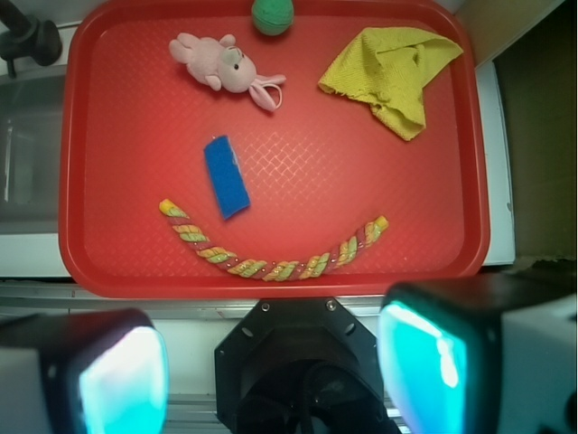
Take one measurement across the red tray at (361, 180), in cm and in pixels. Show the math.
Actual size ≈ 40.9 cm
Opposite edges: (61, 149), (482, 149)
Size in pixels = 482 - 61 = 421 px
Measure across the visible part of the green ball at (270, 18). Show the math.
Actual size ≈ 3.9 cm
Opposite edges: (252, 18), (293, 18)
Size in pixels = 293 - 252 = 41 px
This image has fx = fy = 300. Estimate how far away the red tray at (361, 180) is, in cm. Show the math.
Distance = focal length × actual size / size in pixels = 300 × 40.9 / 421 = 29.1 cm
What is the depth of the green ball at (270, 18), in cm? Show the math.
Distance = focal length × actual size / size in pixels = 300 × 3.9 / 41 = 28.5 cm
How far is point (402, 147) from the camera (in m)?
0.30
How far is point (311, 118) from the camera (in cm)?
29.6
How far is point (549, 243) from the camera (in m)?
0.26
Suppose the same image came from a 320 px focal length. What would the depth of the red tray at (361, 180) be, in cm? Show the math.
Distance = focal length × actual size / size in pixels = 320 × 40.9 / 421 = 31.1 cm
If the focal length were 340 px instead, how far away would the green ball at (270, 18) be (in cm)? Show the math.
Distance = focal length × actual size / size in pixels = 340 × 3.9 / 41 = 32.3 cm
